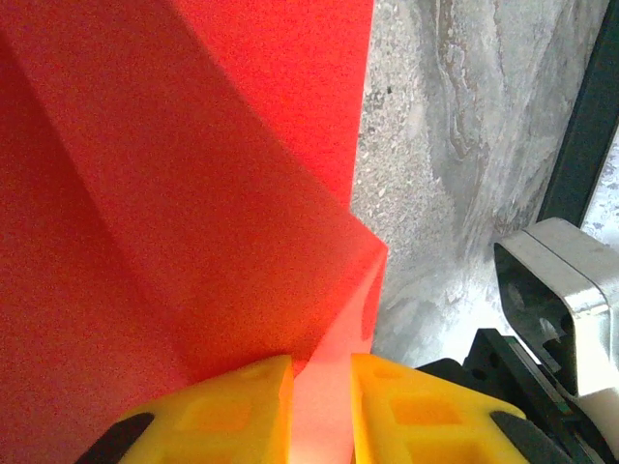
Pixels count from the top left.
Looking at point [498, 123] and point [254, 124], the one further back is point [498, 123].
From where the picture was taken, point [434, 305] is about 0.210 m away.
Of point [467, 75] and point [225, 211], the one farther from the camera is point [467, 75].
From where the picture was taken, point [158, 287] is about 0.063 m away.
Point [320, 345] is at a depth of 0.096 m.
The direct distance between point [158, 287] and point [467, 75] works out to 0.141 m.
